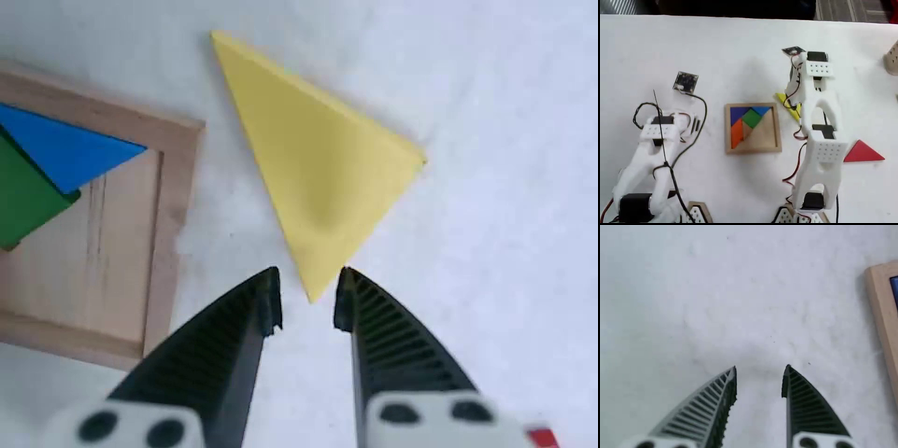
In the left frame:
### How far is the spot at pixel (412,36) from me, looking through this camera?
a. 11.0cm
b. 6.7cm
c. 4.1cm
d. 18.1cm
a

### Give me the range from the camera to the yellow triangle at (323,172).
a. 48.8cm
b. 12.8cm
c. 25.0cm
b

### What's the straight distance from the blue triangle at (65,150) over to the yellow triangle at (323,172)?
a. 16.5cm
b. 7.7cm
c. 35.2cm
b

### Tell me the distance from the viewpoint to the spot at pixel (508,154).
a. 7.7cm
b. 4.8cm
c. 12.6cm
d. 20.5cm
c

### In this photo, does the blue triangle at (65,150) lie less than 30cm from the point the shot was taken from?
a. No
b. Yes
b

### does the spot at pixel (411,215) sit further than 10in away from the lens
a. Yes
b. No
b

